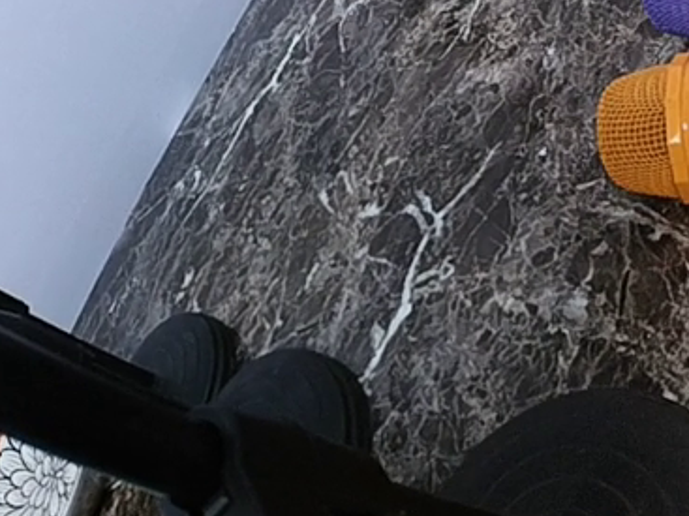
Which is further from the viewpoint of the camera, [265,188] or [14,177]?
[14,177]

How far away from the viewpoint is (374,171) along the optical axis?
13.72 inches

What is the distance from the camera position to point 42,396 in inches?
2.66

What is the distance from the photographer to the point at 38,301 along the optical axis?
1.830ft

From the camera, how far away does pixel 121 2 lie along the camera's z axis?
1.902 feet

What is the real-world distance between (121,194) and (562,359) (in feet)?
1.61

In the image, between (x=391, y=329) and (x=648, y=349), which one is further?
(x=391, y=329)

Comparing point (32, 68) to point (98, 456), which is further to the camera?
point (32, 68)

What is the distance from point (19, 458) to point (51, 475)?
67 mm

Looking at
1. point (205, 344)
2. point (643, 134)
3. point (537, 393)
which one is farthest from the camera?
point (205, 344)

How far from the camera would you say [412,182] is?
323mm

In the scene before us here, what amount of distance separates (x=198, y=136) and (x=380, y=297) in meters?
0.32

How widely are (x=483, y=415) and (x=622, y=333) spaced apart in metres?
0.06

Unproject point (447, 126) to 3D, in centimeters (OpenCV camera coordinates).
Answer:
(5.3, -6.7, 32.3)

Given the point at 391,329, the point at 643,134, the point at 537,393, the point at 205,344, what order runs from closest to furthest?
the point at 643,134 → the point at 537,393 → the point at 391,329 → the point at 205,344

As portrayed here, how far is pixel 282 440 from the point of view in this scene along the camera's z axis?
89mm

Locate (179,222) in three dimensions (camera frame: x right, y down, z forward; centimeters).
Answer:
(-13.0, -2.8, 49.4)

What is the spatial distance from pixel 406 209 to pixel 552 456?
156 mm

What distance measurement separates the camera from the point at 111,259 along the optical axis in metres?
0.56

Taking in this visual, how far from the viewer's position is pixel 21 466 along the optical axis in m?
0.46

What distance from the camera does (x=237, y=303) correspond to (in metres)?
0.38

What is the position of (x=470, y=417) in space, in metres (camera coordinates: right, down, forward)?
(0.048, 0.060, 0.235)

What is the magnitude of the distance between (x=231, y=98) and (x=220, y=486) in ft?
1.62
